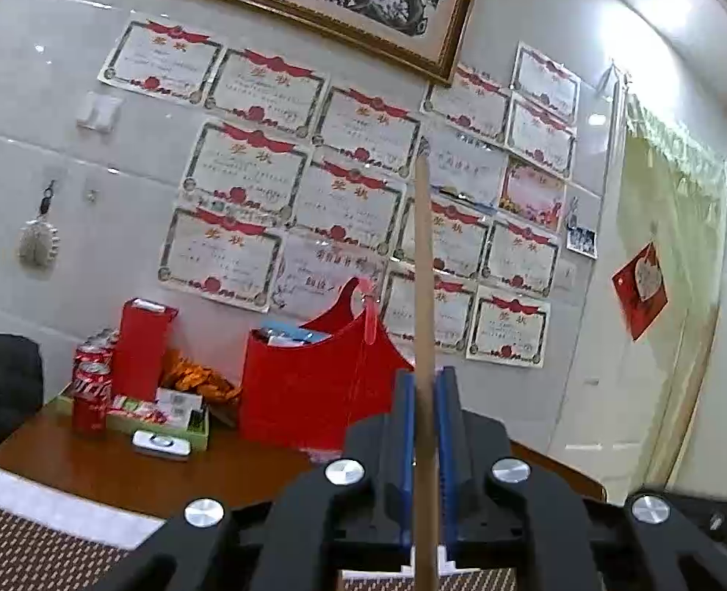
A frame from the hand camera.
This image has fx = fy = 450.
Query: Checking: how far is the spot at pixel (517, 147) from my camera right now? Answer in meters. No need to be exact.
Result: 1.23 meters
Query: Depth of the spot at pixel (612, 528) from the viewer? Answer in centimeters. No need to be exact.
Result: 7 centimeters
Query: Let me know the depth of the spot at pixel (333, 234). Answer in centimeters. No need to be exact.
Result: 107 centimeters
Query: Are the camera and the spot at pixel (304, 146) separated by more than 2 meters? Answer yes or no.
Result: no
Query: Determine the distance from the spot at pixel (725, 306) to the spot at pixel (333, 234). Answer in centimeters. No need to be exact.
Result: 190 centimeters
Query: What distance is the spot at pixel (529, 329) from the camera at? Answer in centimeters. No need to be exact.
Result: 128 centimeters
